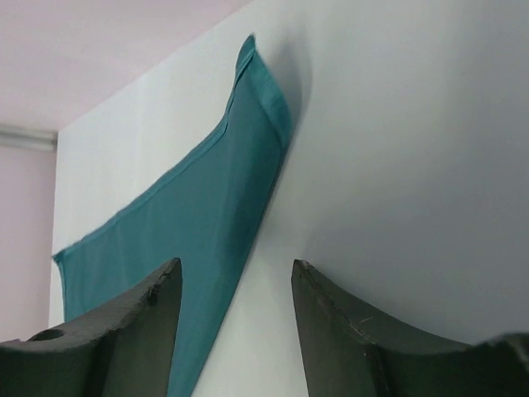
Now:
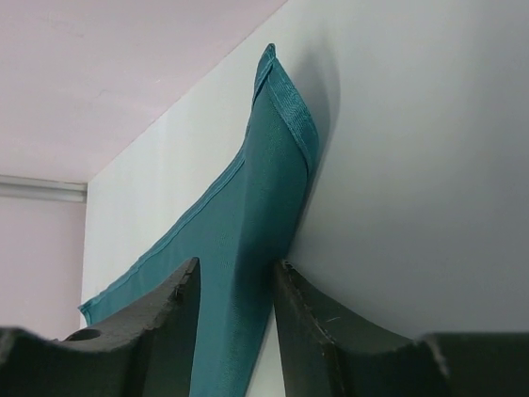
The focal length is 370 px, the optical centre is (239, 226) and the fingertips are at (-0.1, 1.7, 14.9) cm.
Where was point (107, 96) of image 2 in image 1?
[91, 54]
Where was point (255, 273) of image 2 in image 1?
[232, 235]
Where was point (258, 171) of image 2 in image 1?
[239, 150]
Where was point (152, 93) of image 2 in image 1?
[135, 55]
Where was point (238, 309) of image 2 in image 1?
[219, 267]
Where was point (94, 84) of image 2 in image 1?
[79, 43]
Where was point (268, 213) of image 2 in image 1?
[246, 183]
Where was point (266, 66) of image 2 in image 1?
[247, 56]
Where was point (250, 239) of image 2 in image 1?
[231, 209]
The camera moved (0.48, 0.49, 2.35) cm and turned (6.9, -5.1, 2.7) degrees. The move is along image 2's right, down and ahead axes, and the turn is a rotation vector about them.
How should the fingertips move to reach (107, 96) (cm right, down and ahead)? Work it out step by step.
In image 1: (91, 54)
Lens distortion: small, but there's too little parallax to triangulate reliably
Depth by eye: about 25.9 cm
Right of the camera = (x - centre x) * depth / focal length = (107 - 239) * 25.9 / 370 = -9.2 cm
Down from the camera = (y - centre y) * depth / focal length = (96 - 226) * 25.9 / 370 = -9.1 cm
From the fingertips = (right, down, depth) - fingertips = (-9.2, -9.1, 25.9) - (-0.1, 1.7, 14.9) = (-9.1, -10.8, 11.0) cm
Would the fingertips close on that exact spot? no
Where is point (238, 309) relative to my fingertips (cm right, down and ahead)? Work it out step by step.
In image 1: (219, 267)
Lens distortion: too large to triangulate
Depth by eye: about 15.7 cm
Right of the camera = (x - centre x) * depth / focal length = (238 - 239) * 15.7 / 370 = 0.0 cm
Down from the camera = (y - centre y) * depth / focal length = (309 - 226) * 15.7 / 370 = 3.5 cm
From the fingertips = (right, down, depth) - fingertips = (0.0, 3.5, 15.7) - (-0.1, 1.7, 14.9) = (0.1, 1.8, 0.8) cm
Would the fingertips close on that exact spot? maybe
